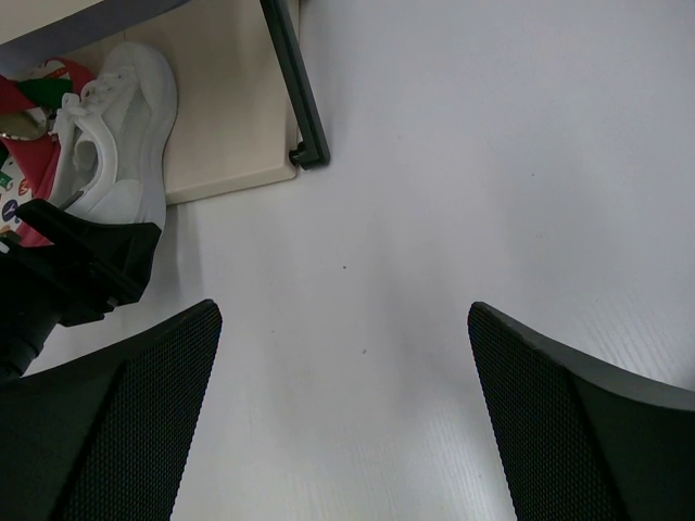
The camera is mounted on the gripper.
From the wrist camera's view, on which side of the gripper, right or left, could another object sit while sharing the white shoe's side?
left
Would the white shoe get closer to the centre if the camera's view shifted right?
no
